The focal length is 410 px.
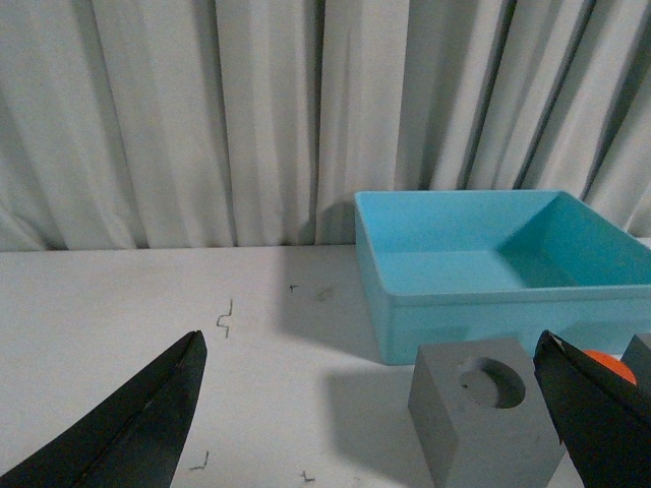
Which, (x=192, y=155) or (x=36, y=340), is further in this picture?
(x=192, y=155)

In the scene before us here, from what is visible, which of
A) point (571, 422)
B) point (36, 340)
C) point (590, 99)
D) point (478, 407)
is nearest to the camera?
point (571, 422)

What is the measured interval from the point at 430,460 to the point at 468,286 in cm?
27.9

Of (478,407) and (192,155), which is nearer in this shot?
(478,407)

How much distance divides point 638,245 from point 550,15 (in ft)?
0.934

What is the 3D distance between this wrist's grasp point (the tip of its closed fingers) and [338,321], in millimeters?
393

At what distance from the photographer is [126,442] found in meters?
0.068

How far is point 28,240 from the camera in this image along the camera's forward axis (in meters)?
0.605

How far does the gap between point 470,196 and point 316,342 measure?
0.308 meters

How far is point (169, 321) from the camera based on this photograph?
1.601ft

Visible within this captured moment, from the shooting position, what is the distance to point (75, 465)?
60 mm

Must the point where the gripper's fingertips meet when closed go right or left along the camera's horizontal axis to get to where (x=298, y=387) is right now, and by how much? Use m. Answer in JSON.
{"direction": "left", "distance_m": 0.036}

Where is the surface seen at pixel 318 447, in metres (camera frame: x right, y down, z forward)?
(-0.006, 0.172, 0.351)

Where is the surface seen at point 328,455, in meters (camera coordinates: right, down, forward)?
(0.002, 0.176, 0.345)

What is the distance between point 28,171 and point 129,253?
6.65 inches

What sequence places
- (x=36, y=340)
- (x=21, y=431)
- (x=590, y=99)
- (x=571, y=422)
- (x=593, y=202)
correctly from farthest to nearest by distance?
(x=593, y=202) > (x=590, y=99) > (x=36, y=340) > (x=21, y=431) > (x=571, y=422)

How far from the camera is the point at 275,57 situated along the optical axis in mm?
477

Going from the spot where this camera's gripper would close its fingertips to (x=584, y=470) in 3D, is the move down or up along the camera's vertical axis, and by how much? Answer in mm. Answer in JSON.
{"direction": "down", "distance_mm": 25}

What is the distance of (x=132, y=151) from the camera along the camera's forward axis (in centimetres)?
53.1

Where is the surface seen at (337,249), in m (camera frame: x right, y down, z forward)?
(0.018, -0.001, 0.633)

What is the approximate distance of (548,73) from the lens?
510 millimetres

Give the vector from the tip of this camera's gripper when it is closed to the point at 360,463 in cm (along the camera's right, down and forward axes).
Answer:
(2.1, 15.8, 23.8)

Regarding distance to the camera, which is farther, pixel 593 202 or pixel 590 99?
pixel 593 202

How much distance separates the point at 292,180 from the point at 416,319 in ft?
0.926

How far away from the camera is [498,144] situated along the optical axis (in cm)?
56.1

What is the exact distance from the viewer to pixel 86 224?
1.942 ft

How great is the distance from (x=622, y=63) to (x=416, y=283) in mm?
388
